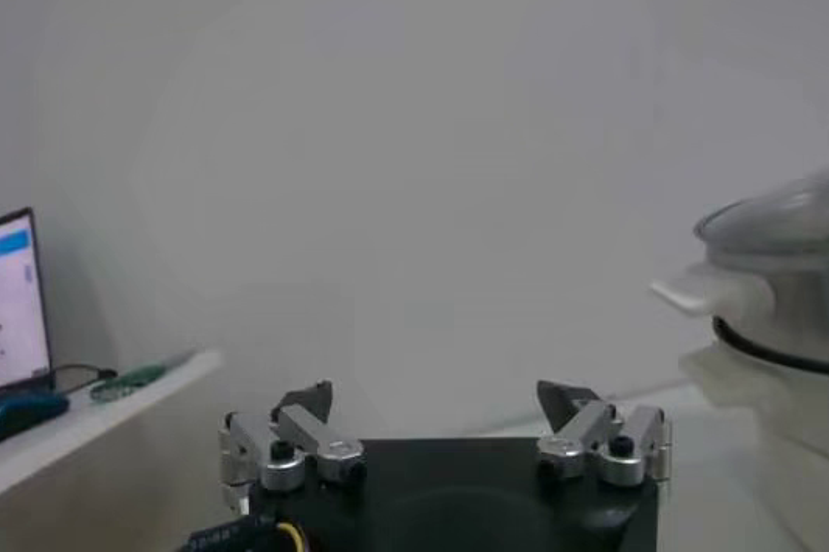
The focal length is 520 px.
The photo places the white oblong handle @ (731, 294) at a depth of 29.2 cm.
